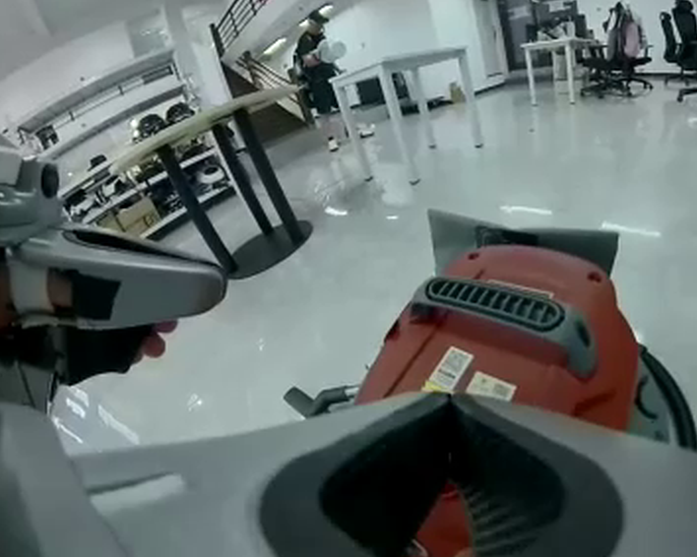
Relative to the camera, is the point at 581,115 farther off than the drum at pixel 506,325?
Yes.
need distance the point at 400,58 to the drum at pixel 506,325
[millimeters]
1736 millimeters.
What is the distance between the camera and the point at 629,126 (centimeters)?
136.0 centimeters.
